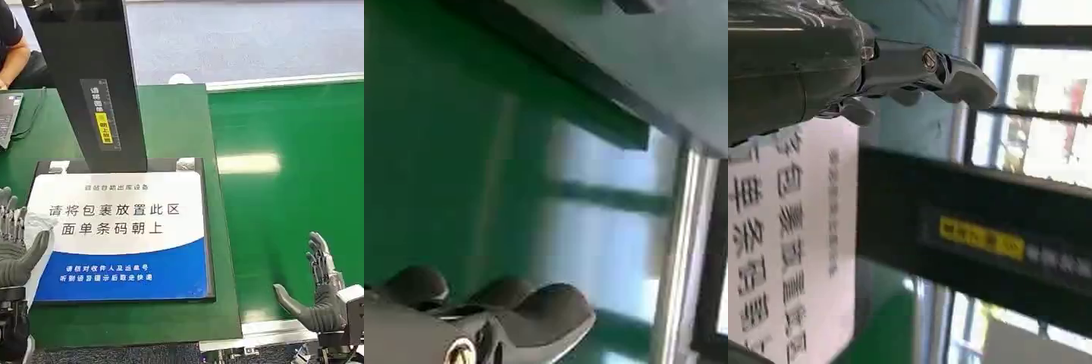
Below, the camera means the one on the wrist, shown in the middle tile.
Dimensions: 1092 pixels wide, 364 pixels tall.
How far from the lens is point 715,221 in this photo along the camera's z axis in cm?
264.4

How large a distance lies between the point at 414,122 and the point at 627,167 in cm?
34.9

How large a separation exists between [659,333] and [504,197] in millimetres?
403

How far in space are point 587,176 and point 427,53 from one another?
0.863ft

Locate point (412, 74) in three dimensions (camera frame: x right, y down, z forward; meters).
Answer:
(-0.083, -0.067, 0.396)

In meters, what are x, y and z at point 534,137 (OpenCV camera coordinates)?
(-0.011, -0.037, 0.537)

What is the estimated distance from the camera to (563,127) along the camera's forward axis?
574 mm

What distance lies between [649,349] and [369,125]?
0.571 m

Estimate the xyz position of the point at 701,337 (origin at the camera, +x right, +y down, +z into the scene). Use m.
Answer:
(0.536, 0.548, 2.539)

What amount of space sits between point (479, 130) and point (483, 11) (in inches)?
3.79

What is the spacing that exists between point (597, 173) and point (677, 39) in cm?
14.5

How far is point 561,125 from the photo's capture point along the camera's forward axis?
1.882 ft

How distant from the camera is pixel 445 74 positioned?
1.389ft

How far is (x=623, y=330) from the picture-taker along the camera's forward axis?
767mm

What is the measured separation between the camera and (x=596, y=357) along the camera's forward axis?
71.4 centimetres

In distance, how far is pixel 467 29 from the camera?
0.434 metres

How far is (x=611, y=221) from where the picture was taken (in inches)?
27.44

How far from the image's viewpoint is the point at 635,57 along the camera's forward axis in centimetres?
54.2
